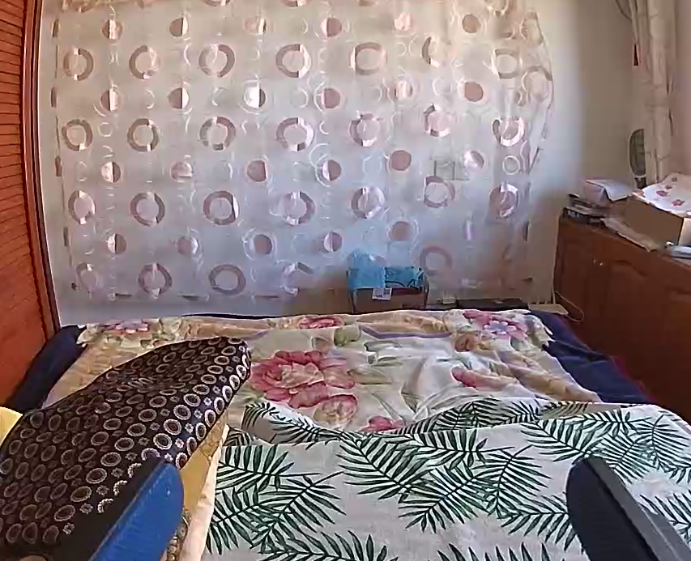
<question>please estimate depth for the spot at pixel (275,148)</question>
<answer>79.8 inches, roughly.</answer>
<question>Estimate the extra distance from the camera to the spot at pixel (194,221) compared with the spot at pixel (115,554).</question>
<answer>That's about 78.1 inches.</answer>
<question>I want to know how far the spot at pixel (57,221) is from the camera.</question>
<answer>77.1 inches or so.</answer>
<question>Of the two, the spot at pixel (454,389) and the spot at pixel (353,503), which is closest to the camera?</question>
<answer>That's the spot at pixel (353,503).</answer>
<question>How far off is the spot at pixel (497,503) from whoever took this picture?</question>
<answer>15.2 inches.</answer>
